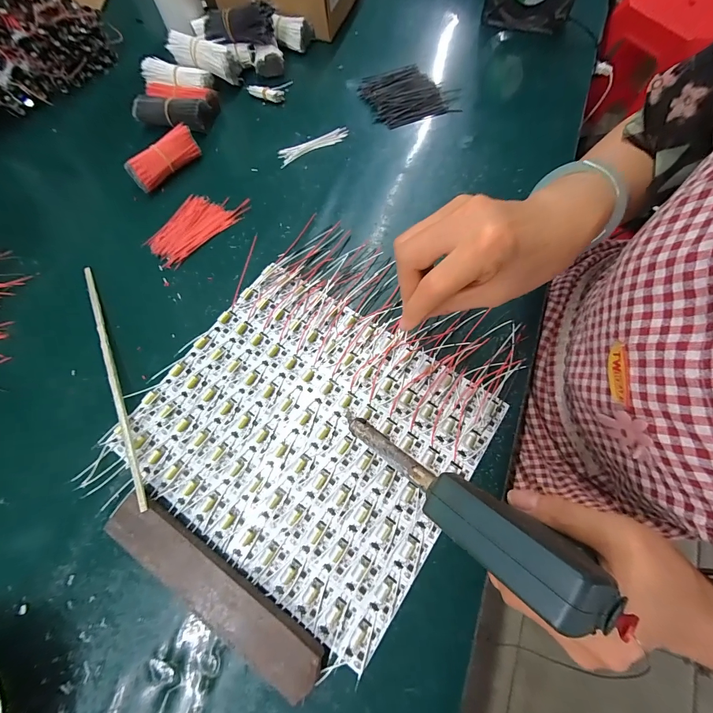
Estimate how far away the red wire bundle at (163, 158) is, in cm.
40.4
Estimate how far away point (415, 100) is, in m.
0.444
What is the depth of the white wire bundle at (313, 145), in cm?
42.9
